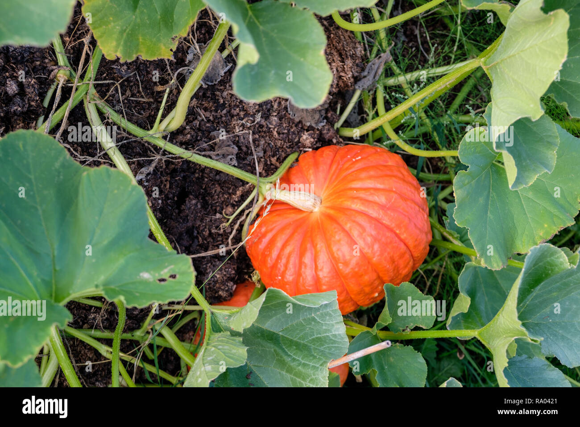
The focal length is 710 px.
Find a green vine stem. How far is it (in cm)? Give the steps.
Pixel: (188, 153)
Endpoints: (91, 99), (275, 179)
Span in pixels = √((275 - 91)² + (179 - 99)²) = 201 px
Real span ≈ 27.9 cm
Depth = focal length × real span / span in pixels = 710 × 27.9 / 201 = 98.6 cm
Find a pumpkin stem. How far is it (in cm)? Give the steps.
Pixel: (293, 197)
Endpoints: (266, 189), (320, 205)
Span in pixels = √((320 - 266)² + (205 - 189)²) = 56 px
Real span ≈ 8.0 cm
Depth = focal length × real span / span in pixels = 710 × 8.0 / 56 = 101.4 cm
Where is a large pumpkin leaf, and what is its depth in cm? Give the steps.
Pixel: (290, 341)
Endpoints: (218, 386), (337, 308)
Span in pixels = √((337 - 218)² + (386 - 308)²) = 142 px
Real span ≈ 17.7 cm
Depth = focal length × real span / span in pixels = 710 × 17.7 / 142 = 88.5 cm
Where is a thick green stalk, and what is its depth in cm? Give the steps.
Pixel: (417, 334)
Endpoints: (346, 332), (476, 334)
Span in pixels = √((476 - 346)² + (334 - 332)²) = 130 px
Real span ≈ 17.1 cm
Depth = focal length × real span / span in pixels = 710 × 17.1 / 130 = 93.4 cm
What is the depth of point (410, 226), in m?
0.990
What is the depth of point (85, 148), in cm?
99.6
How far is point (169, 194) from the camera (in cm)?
105.3
